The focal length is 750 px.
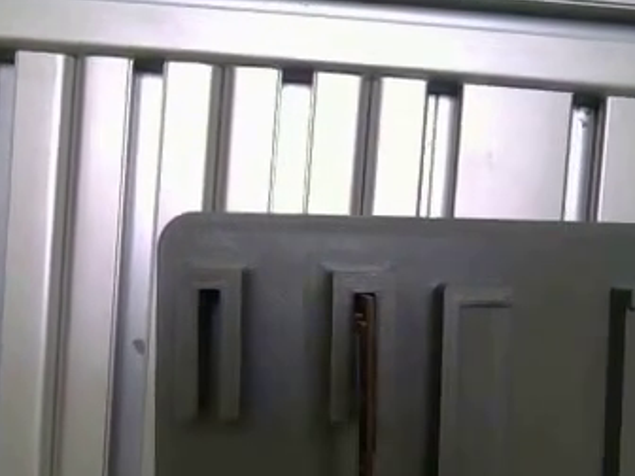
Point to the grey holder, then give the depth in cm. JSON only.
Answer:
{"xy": [530, 257], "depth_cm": 19.4}

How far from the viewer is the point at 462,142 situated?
0.204m

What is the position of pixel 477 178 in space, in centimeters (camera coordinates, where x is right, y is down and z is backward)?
(4.3, -1.6, -20.3)

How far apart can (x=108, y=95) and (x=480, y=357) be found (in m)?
0.119

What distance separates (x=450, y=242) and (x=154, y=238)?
0.257 feet

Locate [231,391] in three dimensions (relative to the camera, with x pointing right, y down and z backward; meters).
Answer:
(-0.021, 0.038, -0.183)

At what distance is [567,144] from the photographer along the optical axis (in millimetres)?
206

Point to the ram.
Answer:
(363, 422)

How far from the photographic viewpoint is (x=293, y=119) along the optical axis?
20.5 centimetres

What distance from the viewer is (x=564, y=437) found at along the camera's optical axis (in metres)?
0.192

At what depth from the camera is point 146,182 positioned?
20.2 cm

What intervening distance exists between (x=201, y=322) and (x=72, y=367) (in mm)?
43

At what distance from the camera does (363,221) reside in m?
0.194

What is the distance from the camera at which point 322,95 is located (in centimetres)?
20.4

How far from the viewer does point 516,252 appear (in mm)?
194

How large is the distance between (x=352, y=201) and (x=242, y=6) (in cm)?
6.0
